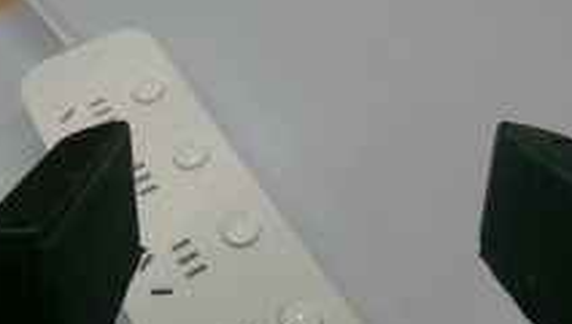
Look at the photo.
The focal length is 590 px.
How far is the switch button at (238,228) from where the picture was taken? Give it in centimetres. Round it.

I'd say 22 centimetres.

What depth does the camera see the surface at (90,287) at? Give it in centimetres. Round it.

It's roughly 8 centimetres from the lens.

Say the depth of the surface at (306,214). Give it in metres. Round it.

0.26 metres or so.

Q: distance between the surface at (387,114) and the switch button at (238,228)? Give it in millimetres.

Looks like 112 millimetres.

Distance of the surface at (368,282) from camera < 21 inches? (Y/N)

Y

